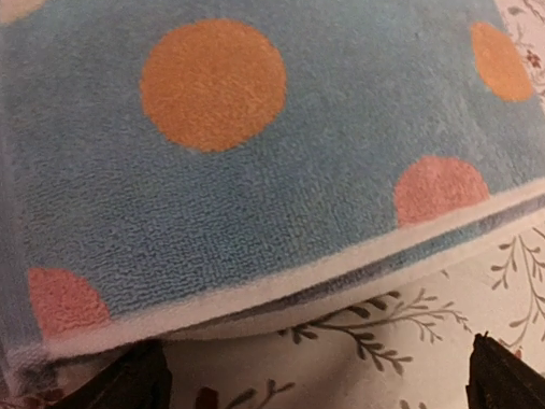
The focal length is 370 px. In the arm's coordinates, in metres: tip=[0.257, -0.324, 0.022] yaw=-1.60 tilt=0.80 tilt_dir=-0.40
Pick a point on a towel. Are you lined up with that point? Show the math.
Towel: pixel (224, 132)
Spot straight below the gripper: (299, 351)
Error right in the image ≈ -0.028 m
Error up in the image ≈ 0.065 m
Image right, in the arm's axes = (cos(yaw), sin(yaw)) = (cos(-1.60), sin(-1.60)) = (-0.029, -1.000)
Image up, in the arm's axes = (-sin(yaw), cos(yaw)) = (1.000, -0.029)
Move = error right × image right + error up × image up = -0.028 × (-0.029, -1.000) + 0.065 × (1.000, -0.029) = (0.066, 0.026) m
Target = tip + move = (0.257, -0.324) + (0.066, 0.026) = (0.323, -0.298) m
Length of the move = √(0.066² + 0.026²) = 0.071 m
Lined up (within 0.02 m)? 0.071 ≥ 0.02, so no
